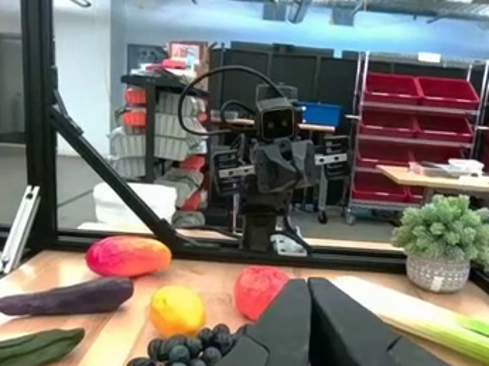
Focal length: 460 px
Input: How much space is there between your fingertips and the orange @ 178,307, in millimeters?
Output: 392
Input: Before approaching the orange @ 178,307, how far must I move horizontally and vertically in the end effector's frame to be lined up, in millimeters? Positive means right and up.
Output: -98, -202
